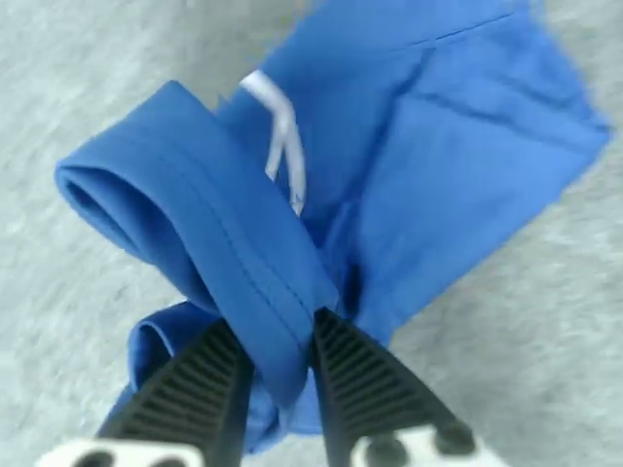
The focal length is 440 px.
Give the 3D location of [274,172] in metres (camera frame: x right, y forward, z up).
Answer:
(-0.016, 0.197, 0.028)

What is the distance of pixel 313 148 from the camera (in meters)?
0.196

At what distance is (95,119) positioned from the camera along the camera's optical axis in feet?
0.722

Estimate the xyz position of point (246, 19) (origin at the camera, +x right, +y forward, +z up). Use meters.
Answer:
(-0.029, 0.203, 0.099)

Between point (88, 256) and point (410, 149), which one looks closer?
point (410, 149)

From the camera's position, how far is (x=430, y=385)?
0.747ft

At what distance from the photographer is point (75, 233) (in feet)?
0.764

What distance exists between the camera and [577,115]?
0.177m

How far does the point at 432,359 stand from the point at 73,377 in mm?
199

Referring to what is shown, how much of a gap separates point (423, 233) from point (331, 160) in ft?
0.170

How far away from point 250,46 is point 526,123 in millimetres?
126

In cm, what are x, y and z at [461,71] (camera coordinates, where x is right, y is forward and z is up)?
(6.3, 18.2, 6.7)

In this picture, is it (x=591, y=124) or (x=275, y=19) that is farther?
(x=275, y=19)

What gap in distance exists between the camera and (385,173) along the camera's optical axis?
0.190m

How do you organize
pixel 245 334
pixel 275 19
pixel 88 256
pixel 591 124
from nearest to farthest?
pixel 245 334 < pixel 591 124 < pixel 275 19 < pixel 88 256

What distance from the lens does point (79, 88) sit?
0.218 metres

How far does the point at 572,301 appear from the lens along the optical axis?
211mm

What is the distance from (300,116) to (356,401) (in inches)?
5.31

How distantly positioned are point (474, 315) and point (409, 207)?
0.070m

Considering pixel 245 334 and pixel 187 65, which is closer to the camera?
pixel 245 334

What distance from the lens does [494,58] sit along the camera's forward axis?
0.180m

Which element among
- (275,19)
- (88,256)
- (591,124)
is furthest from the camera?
(88,256)
